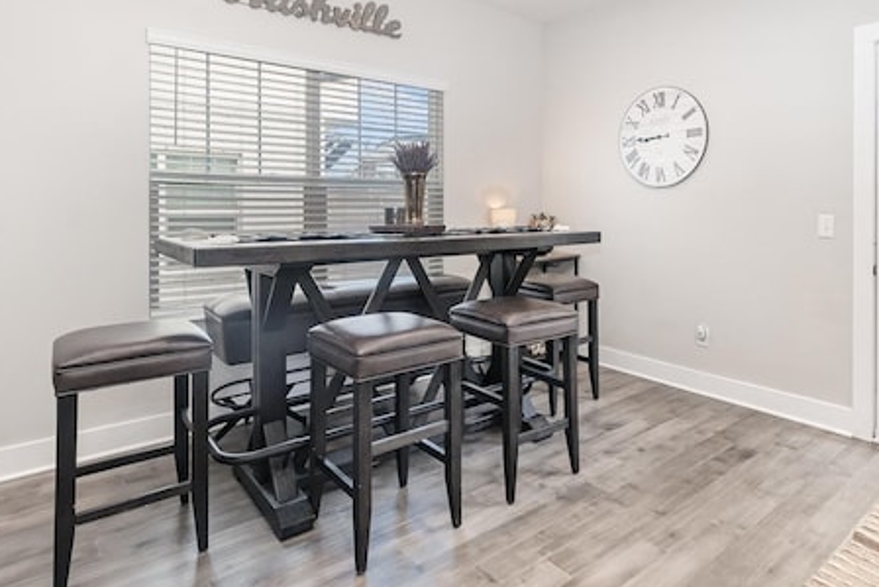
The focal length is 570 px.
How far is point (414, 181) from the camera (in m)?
2.39
